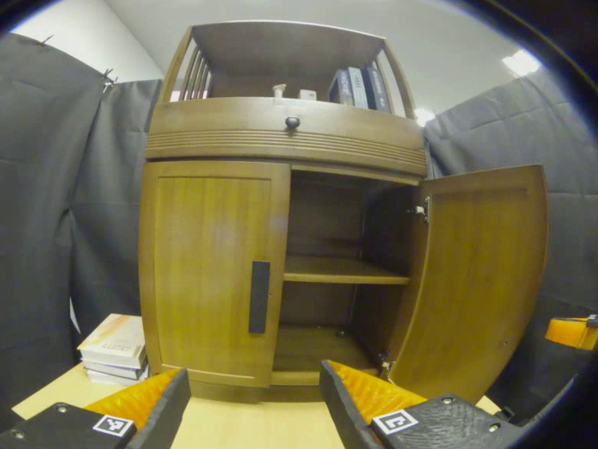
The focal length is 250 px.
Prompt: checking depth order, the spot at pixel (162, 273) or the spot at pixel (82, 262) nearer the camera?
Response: The spot at pixel (162, 273) is closest.

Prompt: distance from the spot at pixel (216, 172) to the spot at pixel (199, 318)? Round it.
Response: About 33 centimeters, straight-line.

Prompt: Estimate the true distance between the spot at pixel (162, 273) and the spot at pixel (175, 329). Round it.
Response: approx 14 centimeters

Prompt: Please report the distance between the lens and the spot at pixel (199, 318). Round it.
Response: Around 43 centimeters.

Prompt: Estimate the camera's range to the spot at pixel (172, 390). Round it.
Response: 9 centimeters or so.

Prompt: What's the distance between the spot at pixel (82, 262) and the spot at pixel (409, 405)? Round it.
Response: About 120 centimeters apart.

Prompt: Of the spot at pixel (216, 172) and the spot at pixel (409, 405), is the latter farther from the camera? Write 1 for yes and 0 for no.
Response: 0

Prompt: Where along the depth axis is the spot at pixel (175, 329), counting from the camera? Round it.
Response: Around 42 centimeters.

